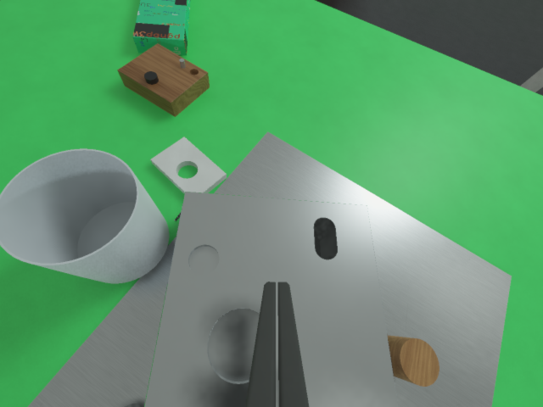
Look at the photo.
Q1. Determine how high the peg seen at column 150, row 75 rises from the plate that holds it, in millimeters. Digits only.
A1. 7

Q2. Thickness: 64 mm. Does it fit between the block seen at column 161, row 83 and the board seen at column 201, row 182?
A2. no

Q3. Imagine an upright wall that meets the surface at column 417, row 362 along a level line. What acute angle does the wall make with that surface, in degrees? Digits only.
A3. 90

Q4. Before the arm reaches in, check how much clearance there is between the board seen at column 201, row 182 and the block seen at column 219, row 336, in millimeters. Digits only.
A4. 11

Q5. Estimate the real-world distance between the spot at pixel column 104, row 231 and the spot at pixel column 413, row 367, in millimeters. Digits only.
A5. 308

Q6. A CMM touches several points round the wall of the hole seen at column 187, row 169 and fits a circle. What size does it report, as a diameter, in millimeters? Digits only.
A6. 25

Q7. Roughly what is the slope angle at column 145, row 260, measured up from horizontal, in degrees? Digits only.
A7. 89

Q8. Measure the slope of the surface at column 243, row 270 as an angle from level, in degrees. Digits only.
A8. 0

